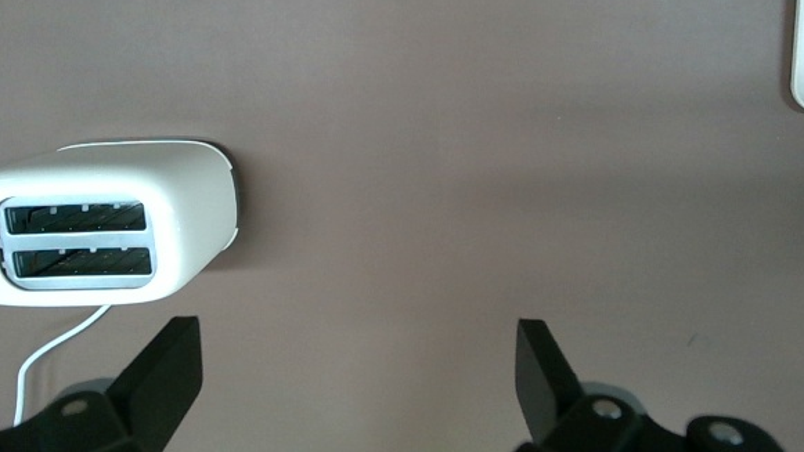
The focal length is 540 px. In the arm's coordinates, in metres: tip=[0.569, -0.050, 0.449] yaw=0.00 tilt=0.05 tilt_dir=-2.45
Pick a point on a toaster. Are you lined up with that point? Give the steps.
Toaster: pixel (195, 205)
Where the gripper would land: (398, 154)
Error right in the image ≈ -0.190 m
Error up in the image ≈ -0.030 m
Image right, in the arm's axes = (cos(yaw), sin(yaw)) = (cos(0.00), sin(0.00)) = (1.000, 0.000)
Image up, in the arm's axes = (-sin(yaw), cos(yaw)) = (0.000, 1.000)
Move = error right × image right + error up × image up = -0.190 × (1.000, 0.000) + (-0.030) × (0.000, 1.000) = (-0.190, -0.030) m
Goal = tip + move = (0.569, -0.050) + (-0.190, -0.030) = (0.379, -0.080) m
Distance to move = √((-0.190)² + (-0.030)²) = 0.192 m
Lined up (within 0.02 m)? 0.192 ≥ 0.02, so no
